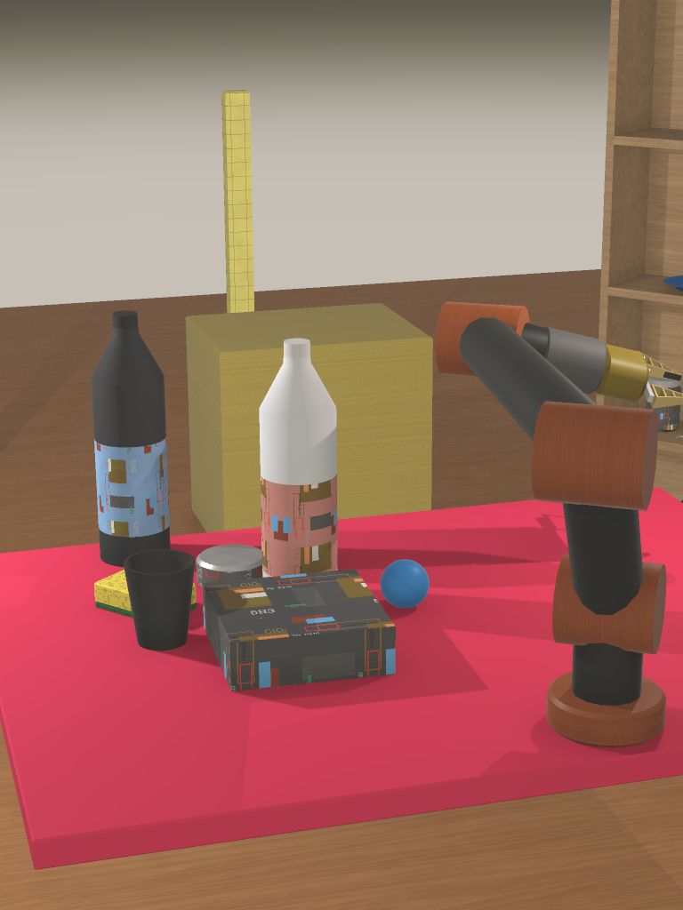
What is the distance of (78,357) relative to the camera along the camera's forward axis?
5.737m

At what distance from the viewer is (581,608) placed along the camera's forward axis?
1690mm

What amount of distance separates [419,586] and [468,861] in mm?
826

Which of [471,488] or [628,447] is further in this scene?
[471,488]

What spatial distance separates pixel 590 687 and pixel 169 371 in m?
3.942

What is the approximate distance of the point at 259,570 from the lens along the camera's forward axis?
2.104 m

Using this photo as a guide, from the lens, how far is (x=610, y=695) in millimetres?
1717

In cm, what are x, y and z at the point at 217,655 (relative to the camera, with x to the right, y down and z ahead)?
(-13.4, 21.7, 191.4)

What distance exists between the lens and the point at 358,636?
185.5 centimetres

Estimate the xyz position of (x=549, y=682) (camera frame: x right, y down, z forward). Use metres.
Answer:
(0.218, 0.238, 1.857)

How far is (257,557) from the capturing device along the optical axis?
6.946 feet

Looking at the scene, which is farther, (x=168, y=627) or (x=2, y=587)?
(x=2, y=587)

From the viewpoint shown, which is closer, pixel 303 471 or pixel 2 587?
pixel 303 471

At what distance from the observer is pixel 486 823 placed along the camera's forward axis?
2.810 m

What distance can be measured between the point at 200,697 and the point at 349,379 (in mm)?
2107

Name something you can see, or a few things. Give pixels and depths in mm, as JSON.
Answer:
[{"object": "ball", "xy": [405, 583], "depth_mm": 2022}, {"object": "bottle", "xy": [130, 445], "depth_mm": 2140}]

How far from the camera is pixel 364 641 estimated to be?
1.858 m

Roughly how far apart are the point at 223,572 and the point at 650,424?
2.326 ft
